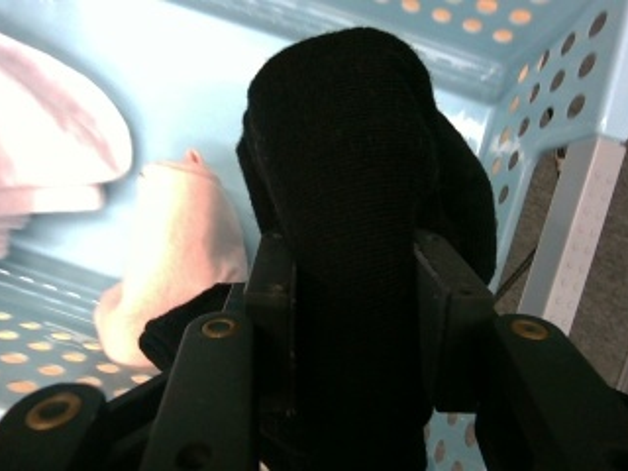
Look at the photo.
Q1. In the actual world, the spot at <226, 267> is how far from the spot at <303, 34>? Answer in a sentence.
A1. In the real scene, the spot at <226, 267> and the spot at <303, 34> are separated by 12.4 cm, point to point.

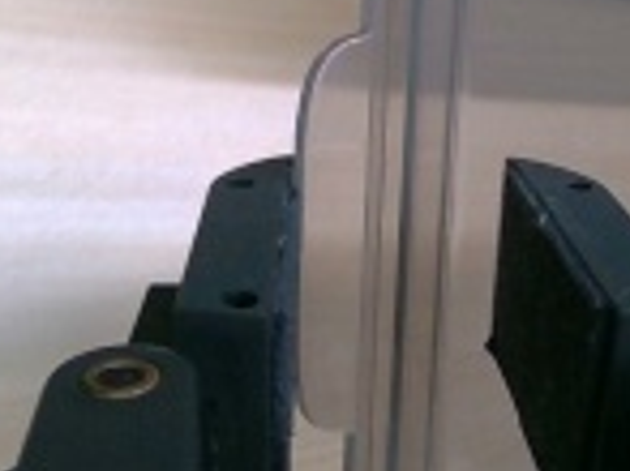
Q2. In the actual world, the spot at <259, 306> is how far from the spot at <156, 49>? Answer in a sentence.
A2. In the real scene, the spot at <259, 306> and the spot at <156, 49> are separated by 15.6 cm, point to point.

